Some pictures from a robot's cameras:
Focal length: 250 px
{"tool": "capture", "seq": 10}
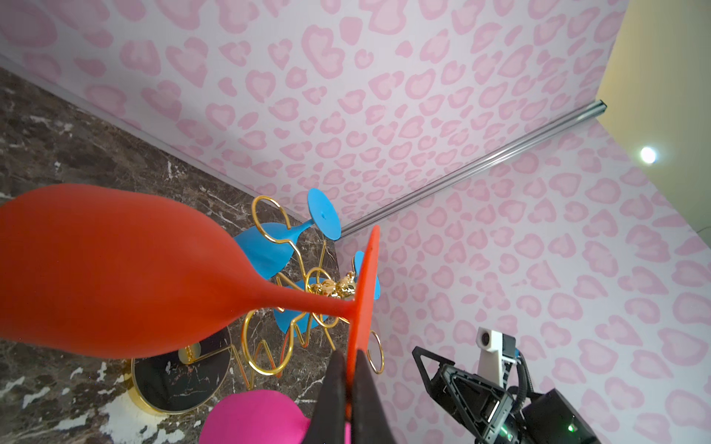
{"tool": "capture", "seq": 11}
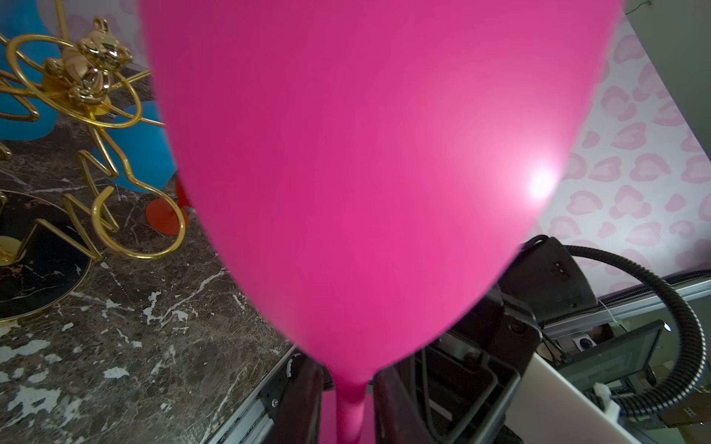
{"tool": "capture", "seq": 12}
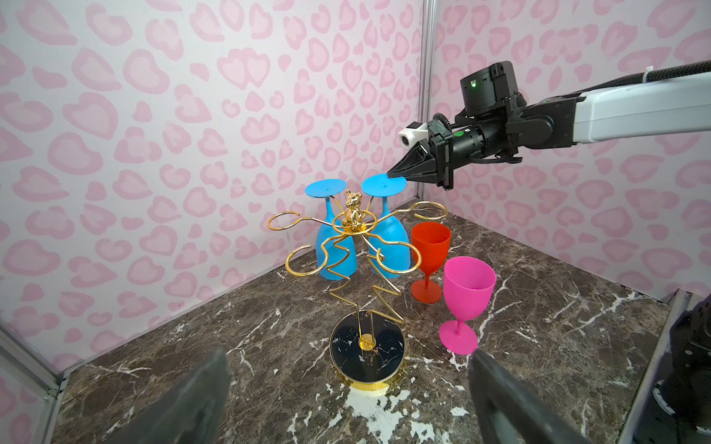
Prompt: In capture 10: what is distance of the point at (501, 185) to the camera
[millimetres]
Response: 832

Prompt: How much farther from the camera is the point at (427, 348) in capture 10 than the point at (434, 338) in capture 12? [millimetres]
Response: 287

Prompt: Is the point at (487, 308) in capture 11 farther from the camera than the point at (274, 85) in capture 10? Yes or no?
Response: No

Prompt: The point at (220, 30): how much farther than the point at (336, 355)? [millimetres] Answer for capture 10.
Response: 321

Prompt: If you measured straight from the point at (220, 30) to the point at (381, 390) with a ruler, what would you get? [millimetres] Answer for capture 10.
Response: 987

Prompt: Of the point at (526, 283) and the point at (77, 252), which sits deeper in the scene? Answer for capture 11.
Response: point at (77, 252)

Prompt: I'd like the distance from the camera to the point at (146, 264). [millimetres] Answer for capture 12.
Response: 596

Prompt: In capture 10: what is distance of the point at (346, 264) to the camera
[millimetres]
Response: 1045

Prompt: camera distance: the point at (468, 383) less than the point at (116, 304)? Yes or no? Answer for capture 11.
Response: Yes

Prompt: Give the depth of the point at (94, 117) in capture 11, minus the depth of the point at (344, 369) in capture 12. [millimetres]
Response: -292

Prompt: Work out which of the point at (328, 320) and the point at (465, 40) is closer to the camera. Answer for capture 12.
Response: point at (328, 320)

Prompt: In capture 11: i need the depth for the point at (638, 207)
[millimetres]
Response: 578

